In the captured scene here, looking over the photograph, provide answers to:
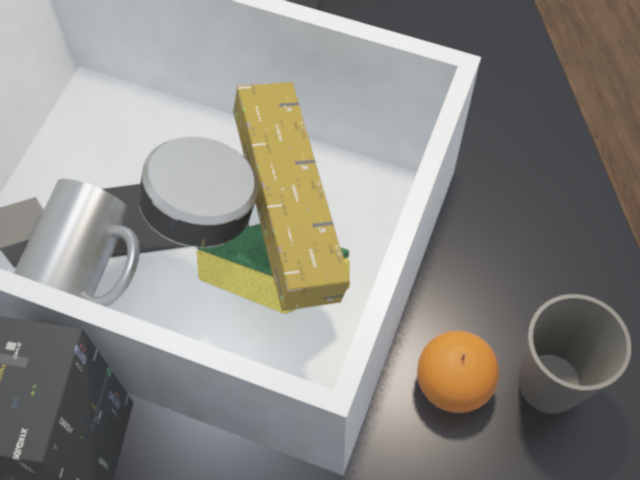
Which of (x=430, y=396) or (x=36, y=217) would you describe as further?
(x=36, y=217)

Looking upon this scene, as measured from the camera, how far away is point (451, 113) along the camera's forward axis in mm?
660

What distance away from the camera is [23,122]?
32.52 inches

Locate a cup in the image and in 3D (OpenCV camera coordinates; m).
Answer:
(572,352), at (0.207, 0.092, 0.732)

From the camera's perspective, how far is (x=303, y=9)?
0.707 metres

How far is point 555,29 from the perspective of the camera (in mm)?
2065

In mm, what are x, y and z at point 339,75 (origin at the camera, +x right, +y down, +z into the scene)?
(16, -138, 746)

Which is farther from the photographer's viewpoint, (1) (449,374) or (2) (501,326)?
(2) (501,326)

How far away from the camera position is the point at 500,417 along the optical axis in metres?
0.730

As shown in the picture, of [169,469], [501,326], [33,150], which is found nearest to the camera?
[169,469]

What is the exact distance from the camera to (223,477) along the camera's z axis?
710 mm

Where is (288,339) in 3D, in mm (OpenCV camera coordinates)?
(-27, 85, 759)

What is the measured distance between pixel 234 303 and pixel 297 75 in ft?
0.671

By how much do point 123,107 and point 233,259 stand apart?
0.259m

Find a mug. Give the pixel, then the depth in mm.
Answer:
(79, 242), 717 mm

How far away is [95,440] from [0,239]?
21.4 cm

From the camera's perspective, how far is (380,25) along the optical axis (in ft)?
3.004

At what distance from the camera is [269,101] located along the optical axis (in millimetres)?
691

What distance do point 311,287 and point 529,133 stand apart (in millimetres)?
343
